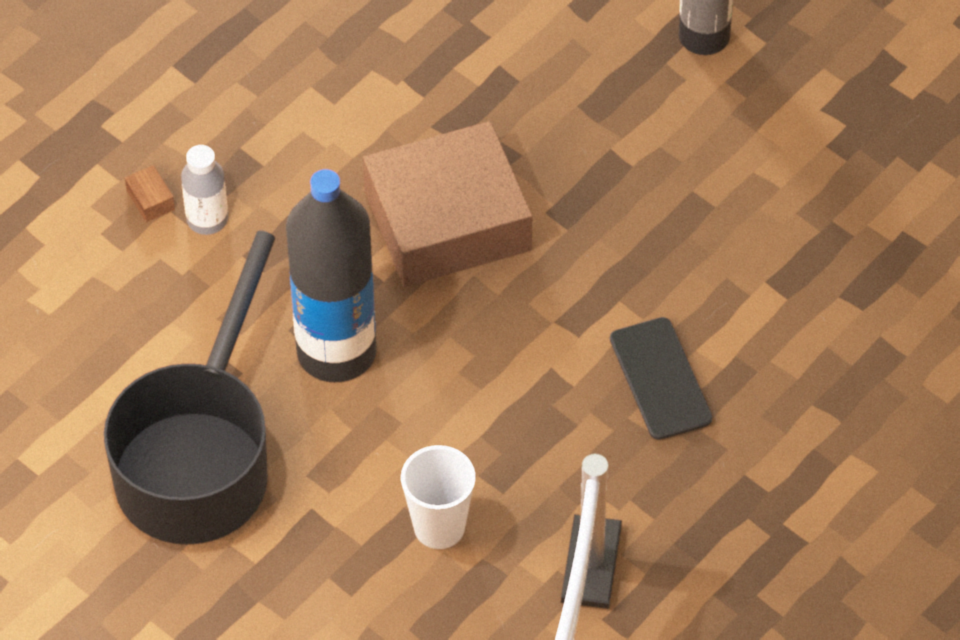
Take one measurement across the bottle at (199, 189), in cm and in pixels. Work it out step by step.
Physical span ≈ 4.6 cm
Edges: (183, 192), (224, 187)
Span in pixels = sqrt((224 - 183)^2 + (192 - 187)^2) = 41 px
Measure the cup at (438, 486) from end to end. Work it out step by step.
Physical span ≈ 11.2 cm
Edges: (438, 446), (438, 548)
Span in pixels = 548 - 446 = 102 px
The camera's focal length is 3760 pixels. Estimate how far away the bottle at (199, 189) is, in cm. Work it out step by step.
Distance = focal length * physical span / span in pixels = 3760 * 4.6 / 41 = 421.9 cm
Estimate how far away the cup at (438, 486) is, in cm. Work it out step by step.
Distance = focal length * physical span / span in pixels = 3760 * 11.2 / 102 = 412.9 cm
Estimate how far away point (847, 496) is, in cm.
400.6
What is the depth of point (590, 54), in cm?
434.4
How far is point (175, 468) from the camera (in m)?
4.026
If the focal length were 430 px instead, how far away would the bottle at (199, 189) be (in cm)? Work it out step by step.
Distance = focal length * physical span / span in pixels = 430 * 4.6 / 41 = 48.2 cm
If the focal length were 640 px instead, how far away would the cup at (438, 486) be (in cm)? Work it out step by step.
Distance = focal length * physical span / span in pixels = 640 * 11.2 / 102 = 70.3 cm
